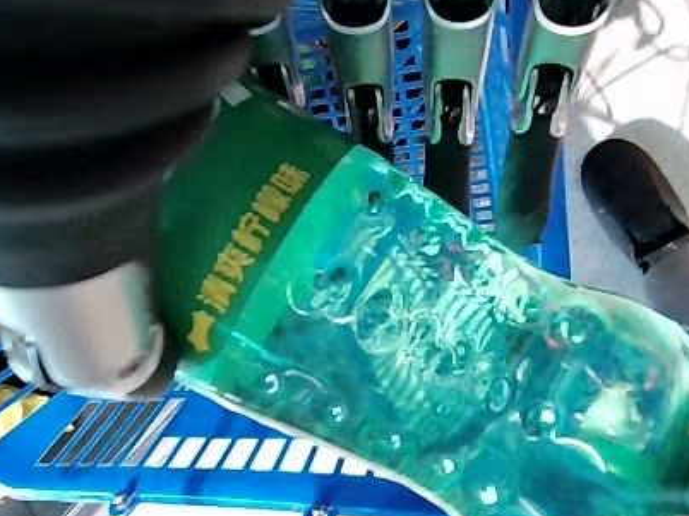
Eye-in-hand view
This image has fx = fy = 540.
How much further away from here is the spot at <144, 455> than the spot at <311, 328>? 273 mm.
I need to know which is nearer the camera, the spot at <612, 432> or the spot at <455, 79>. The spot at <612, 432>.
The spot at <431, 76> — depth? 133 mm.
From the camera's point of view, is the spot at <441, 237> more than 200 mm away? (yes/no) No.
